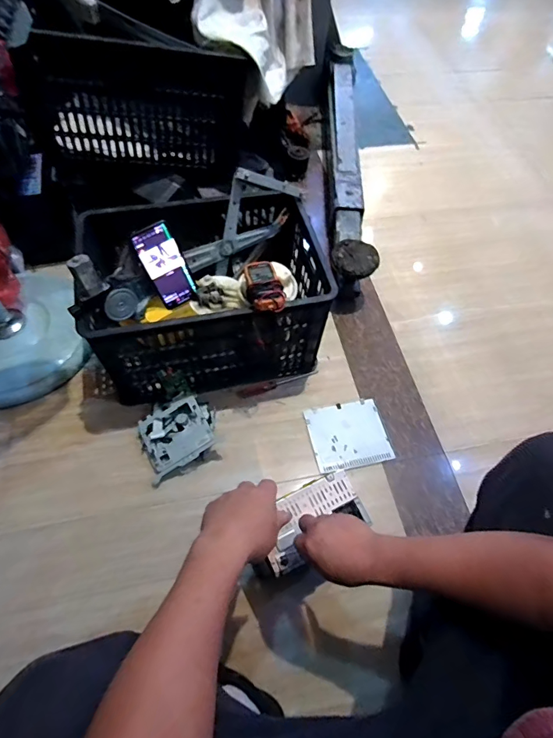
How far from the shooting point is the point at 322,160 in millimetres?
1573

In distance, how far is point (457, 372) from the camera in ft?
3.528

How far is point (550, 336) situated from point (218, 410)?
94.9 centimetres

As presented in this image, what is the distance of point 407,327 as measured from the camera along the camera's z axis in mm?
1128

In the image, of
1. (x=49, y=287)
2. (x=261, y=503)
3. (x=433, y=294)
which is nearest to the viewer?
(x=261, y=503)

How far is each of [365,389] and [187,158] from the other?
74.9 centimetres

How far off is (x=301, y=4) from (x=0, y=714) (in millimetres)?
1390

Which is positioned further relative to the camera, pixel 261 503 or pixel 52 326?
pixel 52 326

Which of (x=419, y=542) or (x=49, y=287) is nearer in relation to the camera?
(x=419, y=542)

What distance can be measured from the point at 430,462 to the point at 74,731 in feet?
2.631

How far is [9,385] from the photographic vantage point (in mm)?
960

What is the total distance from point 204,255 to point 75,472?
547 mm

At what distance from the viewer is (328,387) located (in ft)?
3.392

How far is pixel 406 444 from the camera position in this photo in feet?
3.160

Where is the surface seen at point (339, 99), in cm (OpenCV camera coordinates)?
(23.0, -97.6, 150.9)

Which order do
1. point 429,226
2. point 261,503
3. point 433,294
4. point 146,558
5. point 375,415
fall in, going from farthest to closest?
point 429,226 → point 433,294 → point 375,415 → point 146,558 → point 261,503

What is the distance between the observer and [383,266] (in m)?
1.273

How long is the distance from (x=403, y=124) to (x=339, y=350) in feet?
4.124

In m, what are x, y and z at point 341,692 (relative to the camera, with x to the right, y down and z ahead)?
(0.112, 0.554, 0.711)

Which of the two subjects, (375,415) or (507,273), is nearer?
(375,415)

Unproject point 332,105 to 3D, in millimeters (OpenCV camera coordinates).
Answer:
(207, -972, 1532)

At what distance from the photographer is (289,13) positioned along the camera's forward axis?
1016 mm

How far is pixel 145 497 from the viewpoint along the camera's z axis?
0.872 metres
